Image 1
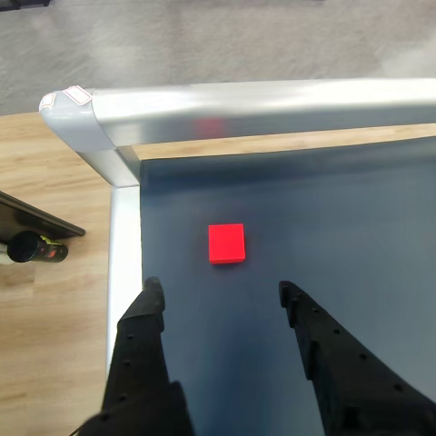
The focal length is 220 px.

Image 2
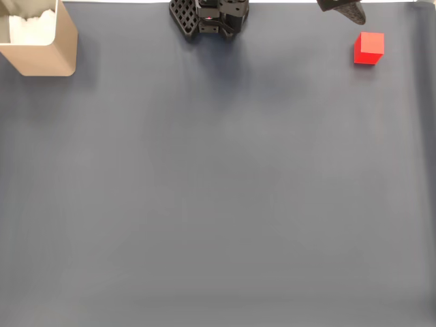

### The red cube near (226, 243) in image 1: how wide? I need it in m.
0.032 meters

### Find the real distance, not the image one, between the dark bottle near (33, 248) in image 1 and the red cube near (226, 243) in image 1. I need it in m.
0.908 meters

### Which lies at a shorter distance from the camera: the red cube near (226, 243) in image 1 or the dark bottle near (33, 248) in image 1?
the red cube

